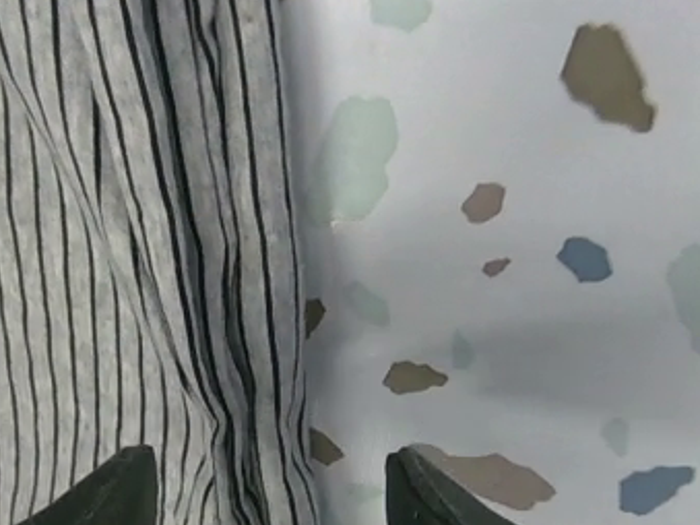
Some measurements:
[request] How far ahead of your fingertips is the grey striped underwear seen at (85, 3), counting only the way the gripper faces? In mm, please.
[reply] Approximately 48 millimeters.
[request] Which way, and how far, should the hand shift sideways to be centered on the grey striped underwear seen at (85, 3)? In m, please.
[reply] Something like 0.030 meters to the left.
